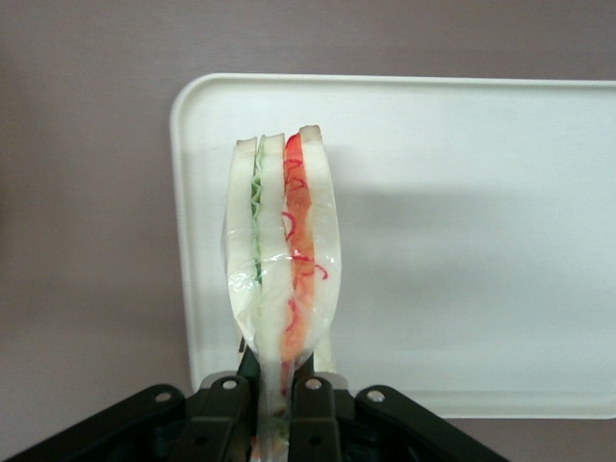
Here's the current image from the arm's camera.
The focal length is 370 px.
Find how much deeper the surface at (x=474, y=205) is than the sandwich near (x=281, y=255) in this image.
Approx. 5.4in.

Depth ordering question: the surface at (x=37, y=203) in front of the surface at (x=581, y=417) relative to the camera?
Yes.

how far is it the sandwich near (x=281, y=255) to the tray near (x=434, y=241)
Approx. 7.0in.

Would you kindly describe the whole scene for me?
A black gripper is holding a wrapped sandwich, or a model of one, with white bread and green and red-orange filling. Behind it is a white rectangular tray with rounded corners, which looks otherwise empty. The tray rests on a plain greyish-brown surface.

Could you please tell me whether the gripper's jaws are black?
Yes, the gripper's jaws are black.

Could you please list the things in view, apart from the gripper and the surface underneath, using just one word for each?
Sandwich, tray

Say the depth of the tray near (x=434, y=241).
Approx. 11.0in.

